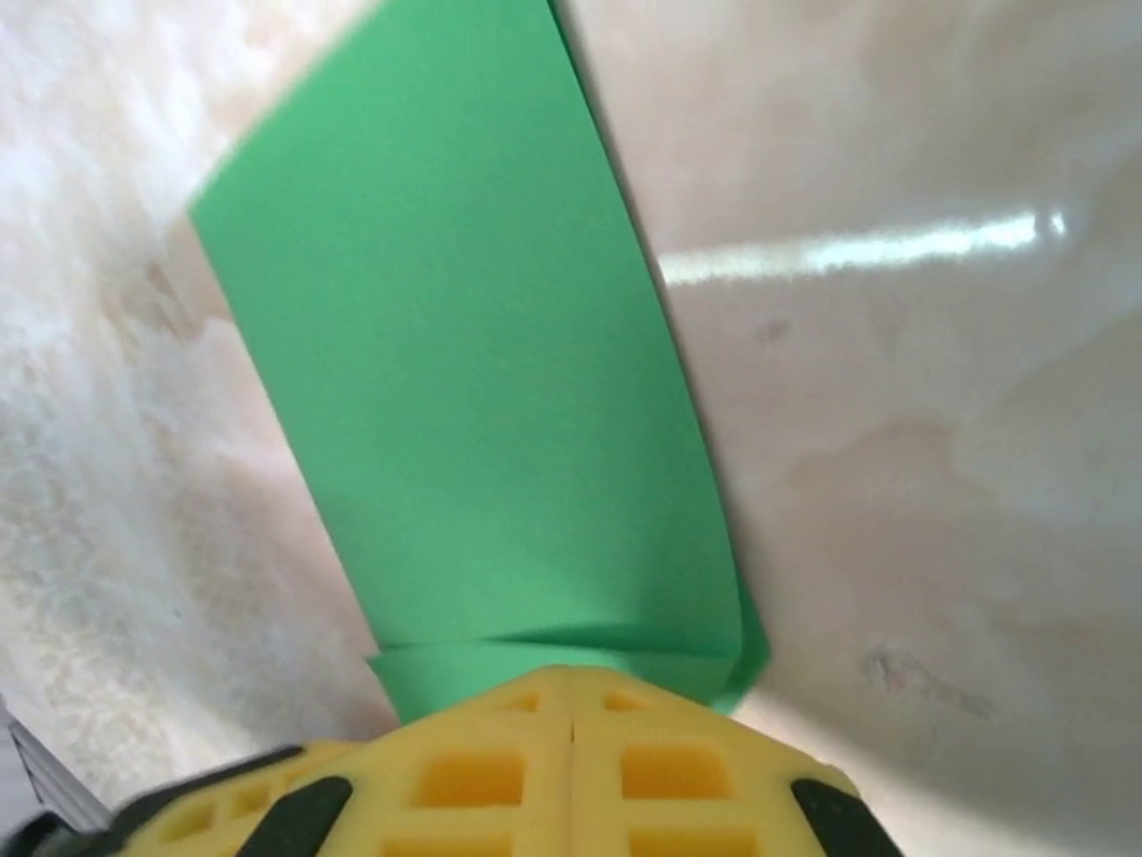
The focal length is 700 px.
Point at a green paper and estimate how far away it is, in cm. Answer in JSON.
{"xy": [418, 236], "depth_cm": 11.0}
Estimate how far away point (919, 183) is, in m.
0.07
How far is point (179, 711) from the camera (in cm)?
26.3
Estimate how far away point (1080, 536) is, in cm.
6.7
